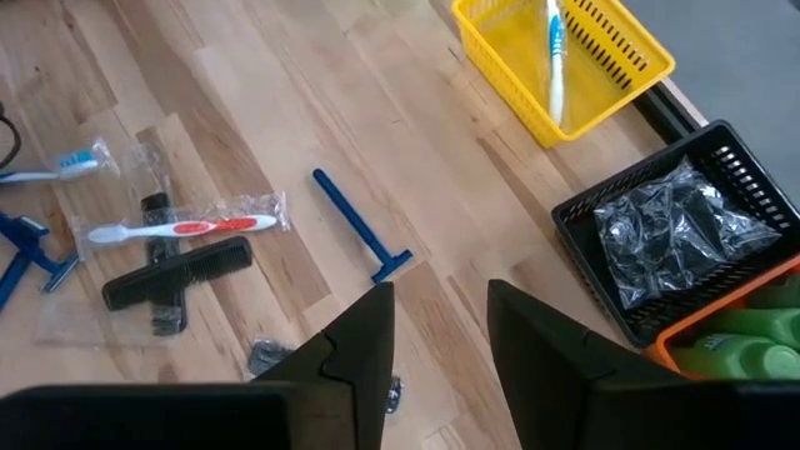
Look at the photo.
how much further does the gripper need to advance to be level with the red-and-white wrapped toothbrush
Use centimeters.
Around 23.3 centimeters to go.
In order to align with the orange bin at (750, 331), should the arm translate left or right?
It's right for the orange bin at (750, 331).
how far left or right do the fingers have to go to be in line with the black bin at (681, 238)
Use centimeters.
Around 19.3 centimeters to the right.
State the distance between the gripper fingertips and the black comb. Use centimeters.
Around 31.7 centimeters to the black comb.
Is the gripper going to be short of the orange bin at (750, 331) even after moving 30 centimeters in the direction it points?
No
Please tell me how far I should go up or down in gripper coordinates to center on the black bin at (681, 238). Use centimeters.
It's 5.8 centimeters down in the gripper's frame.
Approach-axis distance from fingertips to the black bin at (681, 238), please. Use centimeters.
That'd be 18.0 centimeters.
